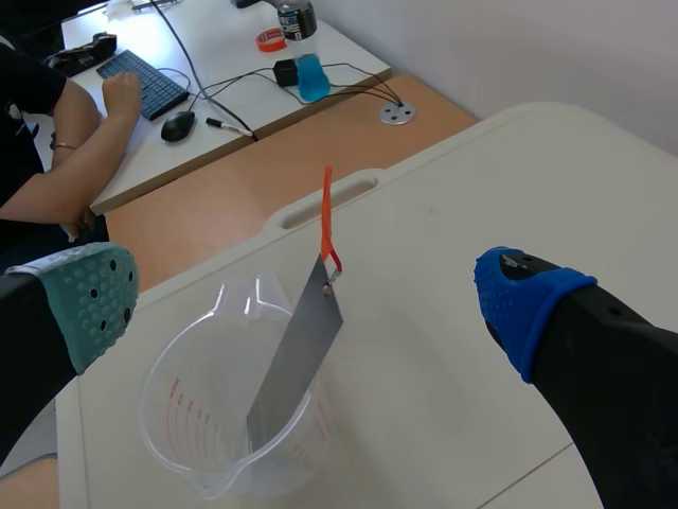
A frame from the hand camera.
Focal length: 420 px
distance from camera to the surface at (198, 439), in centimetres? Maybe 24.0 centimeters.
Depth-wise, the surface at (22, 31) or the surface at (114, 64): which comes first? The closer one is the surface at (114, 64).
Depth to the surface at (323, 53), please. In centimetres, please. 101.5 centimeters, roughly.
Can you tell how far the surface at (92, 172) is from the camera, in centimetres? Approximately 81.0 centimeters.
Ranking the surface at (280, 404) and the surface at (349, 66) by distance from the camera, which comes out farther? The surface at (349, 66) is the farther one.
